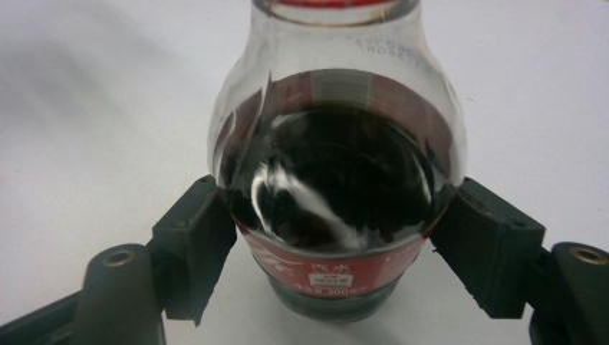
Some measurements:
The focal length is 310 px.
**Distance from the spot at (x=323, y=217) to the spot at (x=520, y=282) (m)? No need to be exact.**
0.05 metres

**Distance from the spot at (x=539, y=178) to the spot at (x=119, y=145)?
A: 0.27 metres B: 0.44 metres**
A

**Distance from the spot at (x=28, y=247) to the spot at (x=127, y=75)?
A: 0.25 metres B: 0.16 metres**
B

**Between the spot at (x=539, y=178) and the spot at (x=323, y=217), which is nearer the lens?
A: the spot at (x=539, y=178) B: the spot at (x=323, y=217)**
B

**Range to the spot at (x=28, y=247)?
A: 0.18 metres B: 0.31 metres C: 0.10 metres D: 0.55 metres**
A

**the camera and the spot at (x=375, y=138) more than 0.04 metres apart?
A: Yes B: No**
A

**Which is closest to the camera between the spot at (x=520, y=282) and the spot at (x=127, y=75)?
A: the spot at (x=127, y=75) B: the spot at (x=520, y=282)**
B

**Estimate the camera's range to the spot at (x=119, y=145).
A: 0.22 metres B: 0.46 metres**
A

